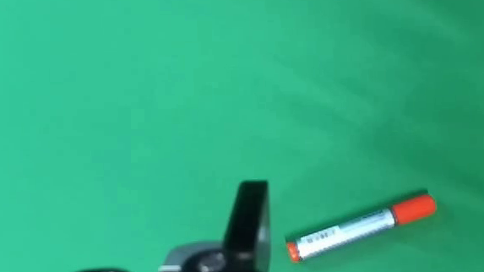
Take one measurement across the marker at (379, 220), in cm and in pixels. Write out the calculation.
Real size ≈ 12.7 cm
Edges: (289, 252), (434, 201)
Apparent size = √((434 − 289)² + (252 − 201)²) = 154 px
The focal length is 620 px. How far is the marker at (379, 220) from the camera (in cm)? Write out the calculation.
Depth = focal length × real size / apparent size = 620 × 12.7 / 154 = 51.1 cm
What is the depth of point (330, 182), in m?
0.500
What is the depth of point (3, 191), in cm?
43.7
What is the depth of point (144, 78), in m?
0.442
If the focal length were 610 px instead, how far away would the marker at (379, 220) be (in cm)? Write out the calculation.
Depth = focal length × real size / apparent size = 610 × 12.7 / 154 = 50.3 cm
